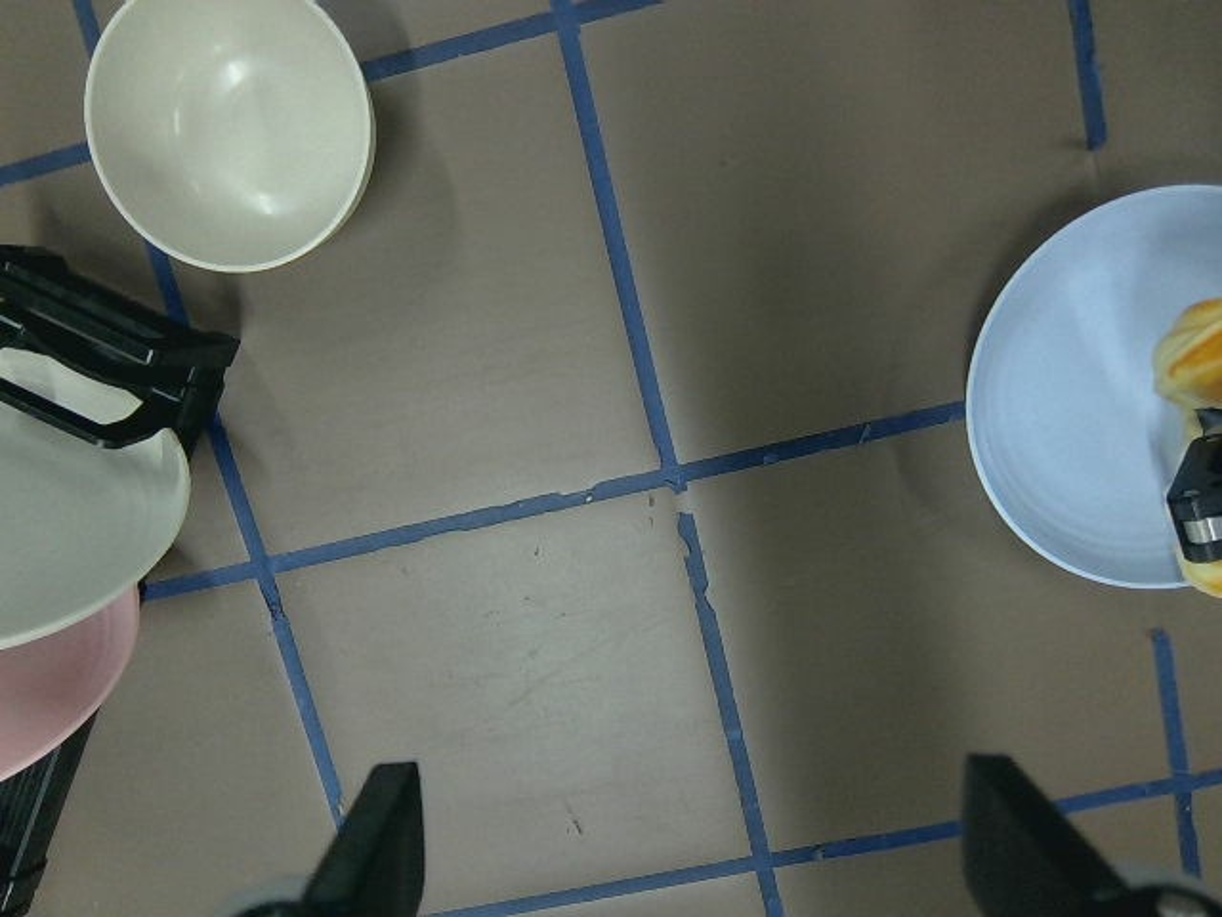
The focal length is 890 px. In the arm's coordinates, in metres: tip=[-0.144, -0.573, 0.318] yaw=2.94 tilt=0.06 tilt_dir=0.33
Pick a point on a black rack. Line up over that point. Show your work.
Black rack: at (58, 314)
Going straight down, the gripper lands at: (672, 482)
Gap right in the picture ≈ -0.285 m
Gap up in the picture ≈ 0.096 m
Picture right, in the arm's axes = (cos(yaw), sin(yaw)) = (cos(2.94), sin(2.94)) = (-0.980, 0.200)
Picture up, in the arm's axes = (-sin(yaw), cos(yaw)) = (-0.200, -0.980)
Move = gap right × picture right + gap up × picture up = -0.285 × (-0.980, 0.200) + 0.096 × (-0.200, -0.980) = (0.260, -0.151) m
Goal = tip + move = (-0.144, -0.573) + (0.260, -0.151) = (0.116, -0.724) m
Distance to move = √(0.260² + (-0.151)²) = 0.301 m
Lined up before the move (within 0.02 m)? 0.301 ≥ 0.02, so no
